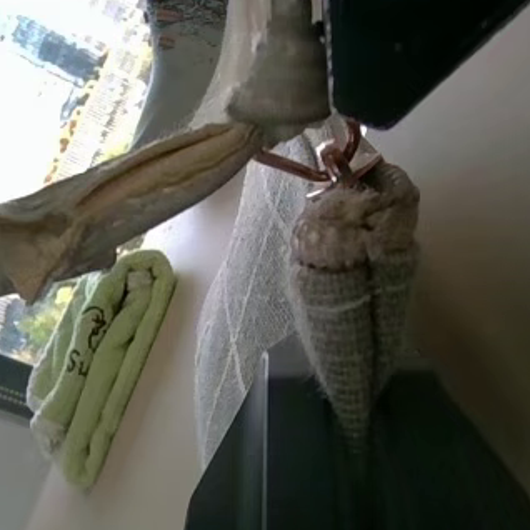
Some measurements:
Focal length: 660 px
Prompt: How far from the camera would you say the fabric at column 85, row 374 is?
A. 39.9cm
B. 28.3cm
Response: A

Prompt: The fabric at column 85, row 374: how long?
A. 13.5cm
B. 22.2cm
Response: A

